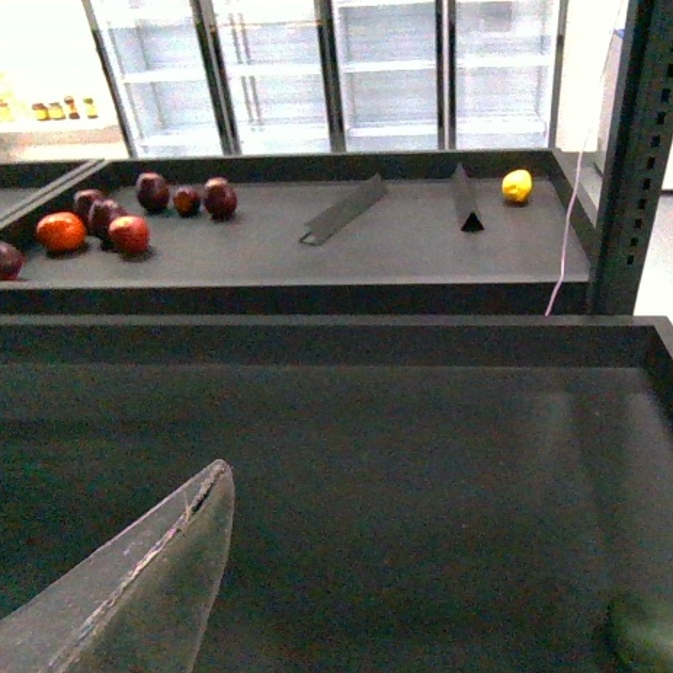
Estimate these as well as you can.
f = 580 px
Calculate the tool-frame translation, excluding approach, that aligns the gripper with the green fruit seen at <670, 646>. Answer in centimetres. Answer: It's 17.6 centimetres right and 33.2 centimetres down.
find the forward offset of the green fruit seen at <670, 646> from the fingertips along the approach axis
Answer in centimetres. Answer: It's 18.7 centimetres.
